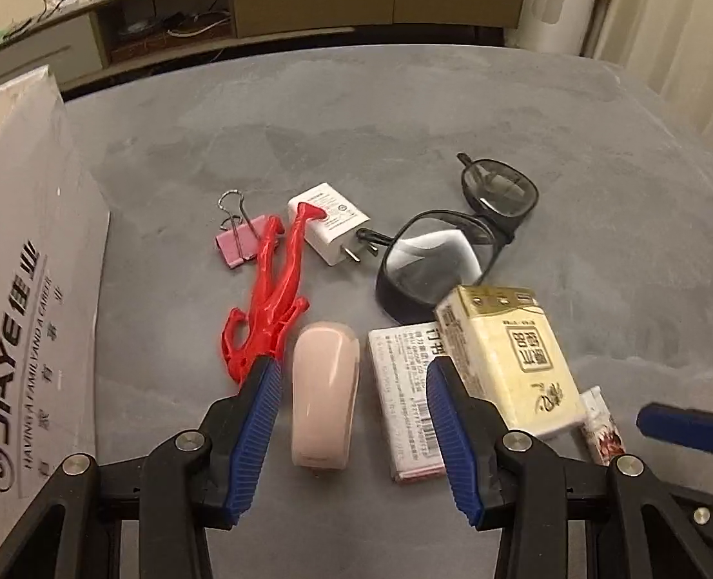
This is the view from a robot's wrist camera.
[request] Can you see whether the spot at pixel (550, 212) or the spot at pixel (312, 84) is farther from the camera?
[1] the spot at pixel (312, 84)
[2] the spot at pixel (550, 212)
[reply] 1
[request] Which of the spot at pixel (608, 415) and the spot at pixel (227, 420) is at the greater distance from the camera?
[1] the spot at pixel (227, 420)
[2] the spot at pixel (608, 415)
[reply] 2
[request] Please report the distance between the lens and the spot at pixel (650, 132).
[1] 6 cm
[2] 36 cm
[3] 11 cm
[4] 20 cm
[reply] 2
